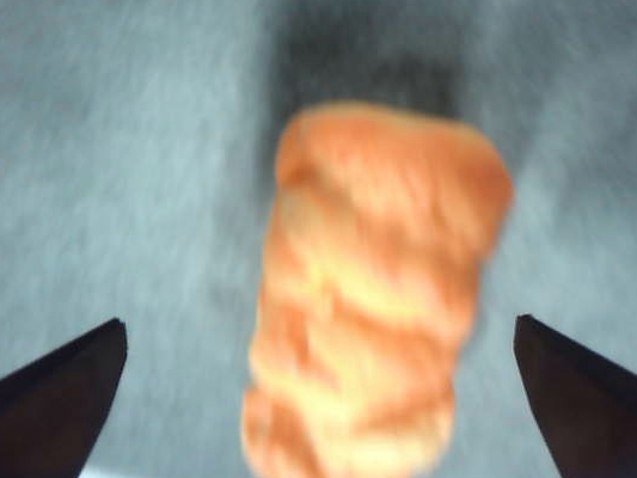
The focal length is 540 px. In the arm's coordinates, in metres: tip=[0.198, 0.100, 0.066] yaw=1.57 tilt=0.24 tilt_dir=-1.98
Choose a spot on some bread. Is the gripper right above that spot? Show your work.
Bread: pixel (373, 296)
Spot straight below the gripper: (326, 330)
Gap right in the picture ≈ 0.010 m
Gap up in the picture ≈ 0.009 m
Picture right, in the arm's axes = (cos(yaw), sin(yaw)) = (cos(1.57), sin(1.57)) = (0.001, 1.000)
Picture up, in the arm's axes = (-sin(yaw), cos(yaw)) = (-1.000, 0.001)
Move = gap right × picture right + gap up × picture up = 0.010 × (0.001, 1.000) + 0.009 × (-1.000, 0.001) = (-0.009, 0.010) m
Target = tip + move = (0.198, 0.100) + (-0.009, 0.010) = (0.189, 0.110) m
Distance to move = √((-0.009)² + 0.010²) = 0.013 m
Lined up (within 0.02 m)? 0.013 < 0.02, so yes
